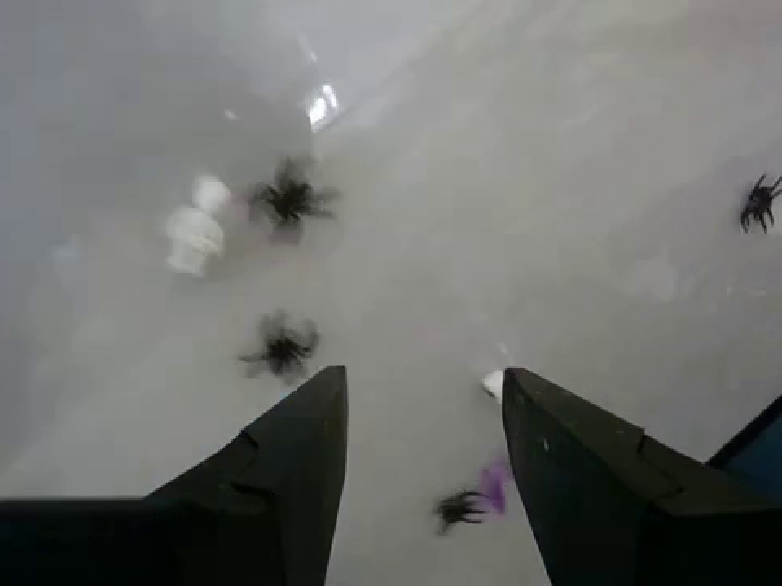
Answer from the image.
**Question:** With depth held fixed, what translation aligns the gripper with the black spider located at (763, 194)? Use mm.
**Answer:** Roughly 204 millimeters to the right and 11 millimeters up.

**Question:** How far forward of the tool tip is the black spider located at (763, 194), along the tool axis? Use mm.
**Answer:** 199 millimeters in the pointing direction.

